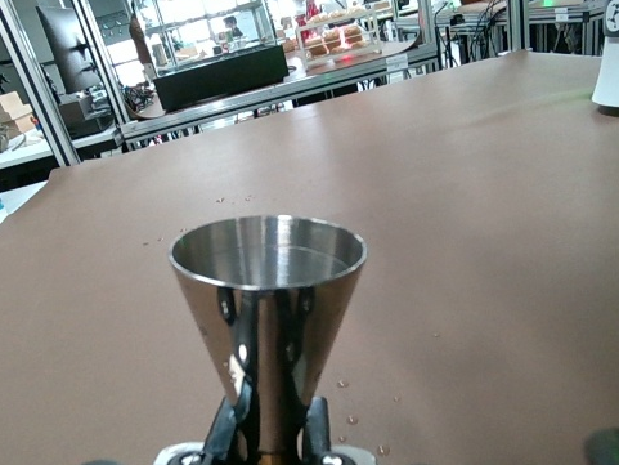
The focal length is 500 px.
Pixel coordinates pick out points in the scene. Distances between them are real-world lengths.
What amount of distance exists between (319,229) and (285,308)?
36 millimetres

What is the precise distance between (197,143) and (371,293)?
2.794 ft

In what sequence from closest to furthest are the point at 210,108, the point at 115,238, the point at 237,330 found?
the point at 237,330 → the point at 115,238 → the point at 210,108

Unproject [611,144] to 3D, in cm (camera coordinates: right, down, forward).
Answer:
(34.2, -9.9, 56.7)

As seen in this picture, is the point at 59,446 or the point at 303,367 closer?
the point at 303,367

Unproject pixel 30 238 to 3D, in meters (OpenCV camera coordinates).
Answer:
(-0.434, 0.010, 0.768)

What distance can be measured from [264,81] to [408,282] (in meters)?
1.64

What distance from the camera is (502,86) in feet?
3.16

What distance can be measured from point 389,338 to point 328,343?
0.23 metres

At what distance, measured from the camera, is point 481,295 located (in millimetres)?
361

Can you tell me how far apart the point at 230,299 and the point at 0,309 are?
0.55 meters

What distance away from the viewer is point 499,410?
26.2cm

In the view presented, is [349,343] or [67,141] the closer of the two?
[349,343]

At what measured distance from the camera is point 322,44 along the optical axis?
206.5 centimetres

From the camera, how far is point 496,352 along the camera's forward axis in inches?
11.94

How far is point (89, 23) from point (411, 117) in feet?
4.19

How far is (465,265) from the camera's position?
0.40 metres

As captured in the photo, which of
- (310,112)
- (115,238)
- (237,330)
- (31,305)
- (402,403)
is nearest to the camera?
(237,330)

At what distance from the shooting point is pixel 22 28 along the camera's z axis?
1112 mm

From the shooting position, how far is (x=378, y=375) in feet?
1.01

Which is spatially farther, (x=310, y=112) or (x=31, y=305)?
(x=310, y=112)

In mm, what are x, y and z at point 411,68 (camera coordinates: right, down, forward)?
(385, -617, 1914)

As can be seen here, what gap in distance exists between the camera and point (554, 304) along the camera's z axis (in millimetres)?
333
